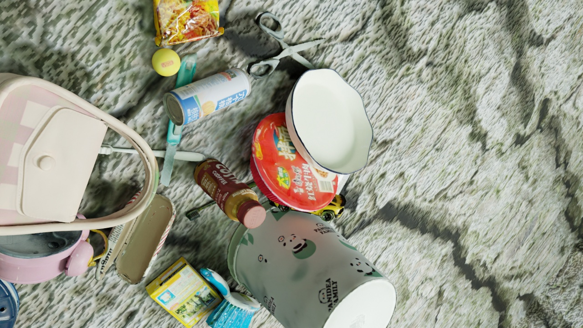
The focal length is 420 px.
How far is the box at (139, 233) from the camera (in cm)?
67.5
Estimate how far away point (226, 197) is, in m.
0.659
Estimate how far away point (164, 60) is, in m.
0.595
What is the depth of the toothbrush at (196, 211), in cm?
79.2
